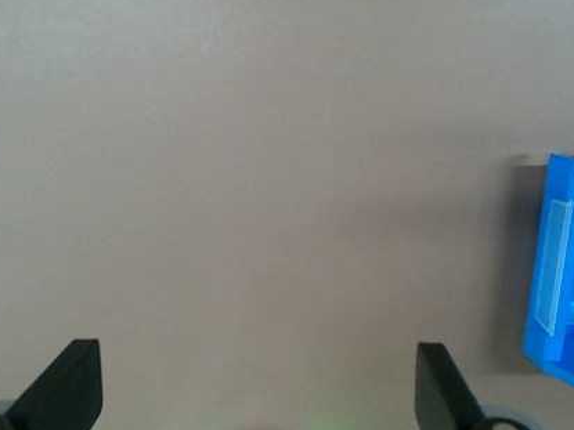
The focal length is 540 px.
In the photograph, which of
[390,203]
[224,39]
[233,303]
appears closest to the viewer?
[224,39]

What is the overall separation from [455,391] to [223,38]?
52.7 centimetres

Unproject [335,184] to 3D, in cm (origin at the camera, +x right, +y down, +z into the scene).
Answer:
(5.6, -3.6, 62.5)

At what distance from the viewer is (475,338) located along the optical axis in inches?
26.56

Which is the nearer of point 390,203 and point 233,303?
point 390,203

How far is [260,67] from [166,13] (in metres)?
0.119

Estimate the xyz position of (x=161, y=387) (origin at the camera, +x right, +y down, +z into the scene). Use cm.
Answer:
(-16.2, 22.2, 71.0)

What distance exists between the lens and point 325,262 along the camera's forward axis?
65.2cm

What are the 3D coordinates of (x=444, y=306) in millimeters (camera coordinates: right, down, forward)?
(193, 111, 664)

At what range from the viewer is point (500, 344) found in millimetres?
676

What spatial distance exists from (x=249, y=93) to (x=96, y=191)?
21.7cm

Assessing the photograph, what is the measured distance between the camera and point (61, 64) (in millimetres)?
594

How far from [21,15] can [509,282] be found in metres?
0.645

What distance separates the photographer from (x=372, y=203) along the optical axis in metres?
0.630

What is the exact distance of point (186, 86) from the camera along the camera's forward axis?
0.598m

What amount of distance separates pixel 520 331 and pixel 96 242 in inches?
20.95

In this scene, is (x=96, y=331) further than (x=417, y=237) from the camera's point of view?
Yes

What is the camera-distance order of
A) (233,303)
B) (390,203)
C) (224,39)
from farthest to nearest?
1. (233,303)
2. (390,203)
3. (224,39)

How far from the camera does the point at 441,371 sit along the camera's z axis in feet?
0.441

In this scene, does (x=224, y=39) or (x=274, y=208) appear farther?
(x=274, y=208)

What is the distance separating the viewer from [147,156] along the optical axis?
2.042ft

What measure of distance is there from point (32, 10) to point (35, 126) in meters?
0.130

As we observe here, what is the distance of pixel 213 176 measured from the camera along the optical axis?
0.627 meters
